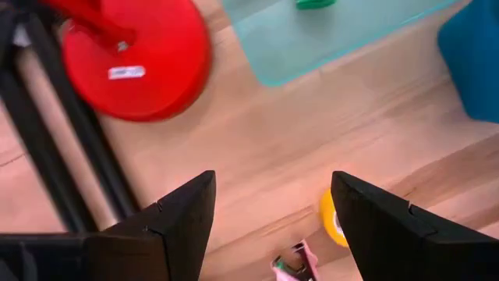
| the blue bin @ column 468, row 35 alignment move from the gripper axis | right 18.3 cm, up 6.9 cm |
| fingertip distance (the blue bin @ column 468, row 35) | 24.4 cm |
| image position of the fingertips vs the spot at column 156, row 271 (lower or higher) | higher |
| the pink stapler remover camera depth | 26.3 cm |
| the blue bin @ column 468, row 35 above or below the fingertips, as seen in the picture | above |
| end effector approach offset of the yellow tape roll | 11.4 cm |
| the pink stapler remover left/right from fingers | right 4.8 cm |
